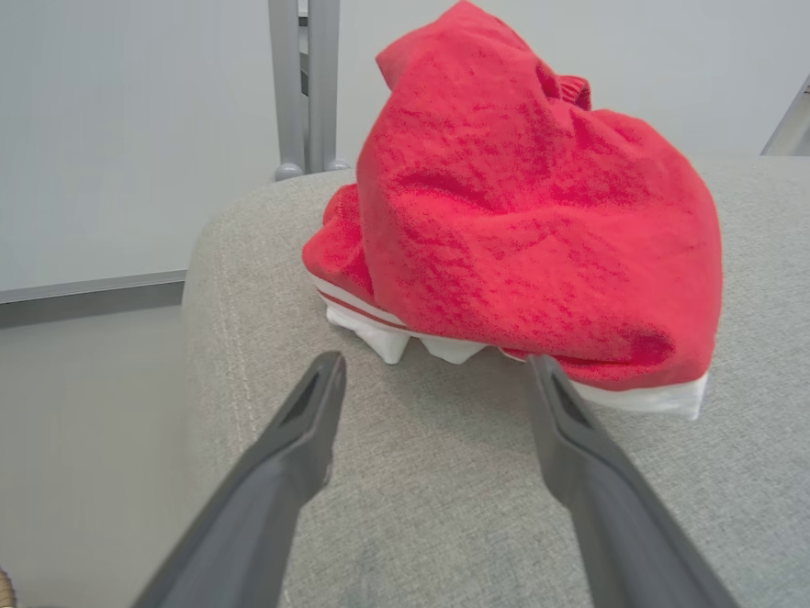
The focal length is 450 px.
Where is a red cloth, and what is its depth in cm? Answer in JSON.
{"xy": [522, 230], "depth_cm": 15.1}
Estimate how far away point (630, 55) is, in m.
0.696
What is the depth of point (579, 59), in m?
0.673
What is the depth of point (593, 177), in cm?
16.1
